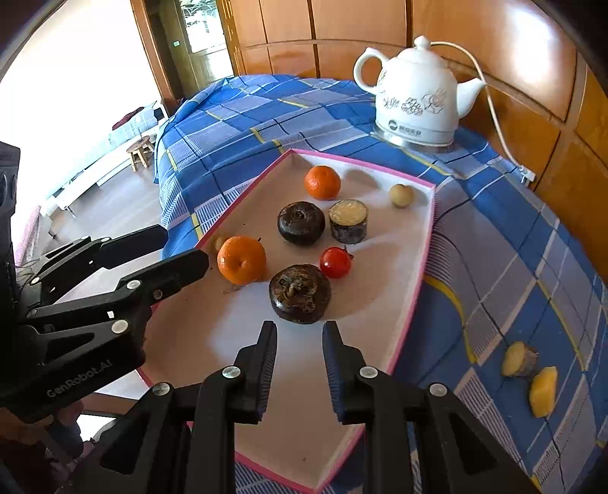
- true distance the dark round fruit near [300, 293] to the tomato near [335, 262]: 39 mm.
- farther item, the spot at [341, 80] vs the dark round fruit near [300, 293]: The spot at [341, 80].
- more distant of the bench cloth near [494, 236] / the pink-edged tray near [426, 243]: The bench cloth.
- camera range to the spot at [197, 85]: 2871 mm.
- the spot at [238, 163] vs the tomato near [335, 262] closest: The tomato near [335, 262].
